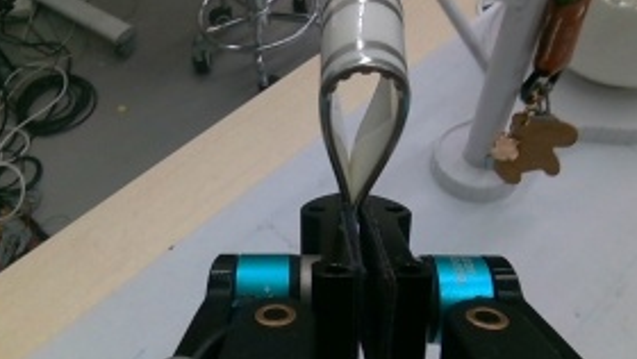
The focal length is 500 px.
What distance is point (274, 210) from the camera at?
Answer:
0.33m, roughly.
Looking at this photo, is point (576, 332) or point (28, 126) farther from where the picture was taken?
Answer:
Point (28, 126) is further.
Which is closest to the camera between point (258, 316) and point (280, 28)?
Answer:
Point (258, 316) is the nearer one.
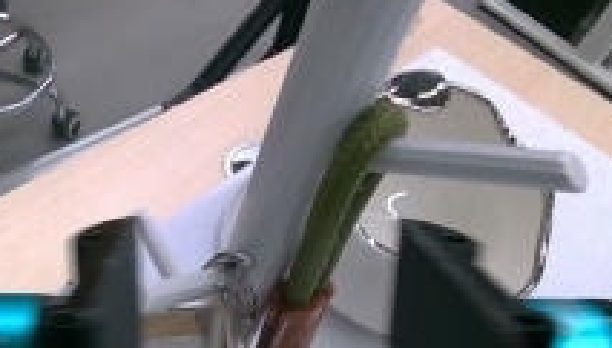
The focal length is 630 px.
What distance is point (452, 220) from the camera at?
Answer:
0.36m, roughly.
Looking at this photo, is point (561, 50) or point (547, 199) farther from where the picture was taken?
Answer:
Point (561, 50) is further.
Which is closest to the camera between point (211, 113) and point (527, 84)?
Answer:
Point (211, 113) is the nearer one.
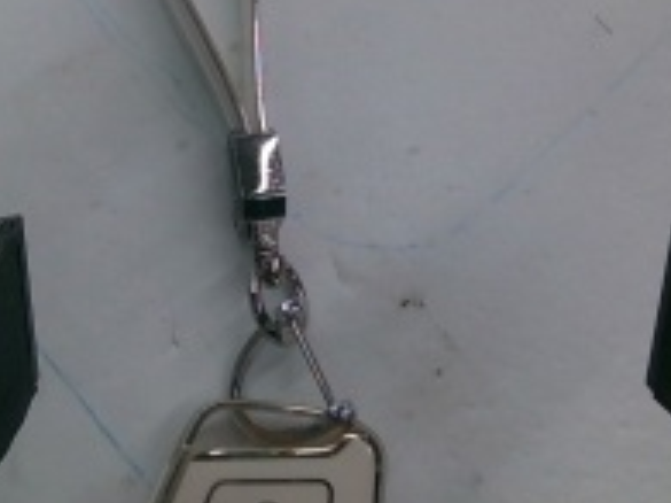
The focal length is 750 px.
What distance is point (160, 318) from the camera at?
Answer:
0.14m, roughly.
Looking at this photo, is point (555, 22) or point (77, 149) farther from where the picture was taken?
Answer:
Point (555, 22) is further.
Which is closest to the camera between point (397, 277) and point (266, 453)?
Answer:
Point (266, 453) is the nearer one.
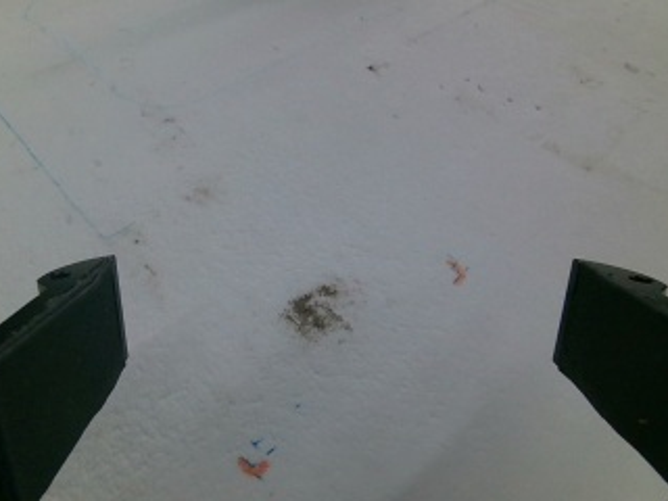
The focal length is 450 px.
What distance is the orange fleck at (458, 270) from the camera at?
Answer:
0.17m, roughly.
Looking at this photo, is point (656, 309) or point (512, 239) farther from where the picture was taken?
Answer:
Point (512, 239) is further.
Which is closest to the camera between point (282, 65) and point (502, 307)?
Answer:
Point (502, 307) is the nearer one.
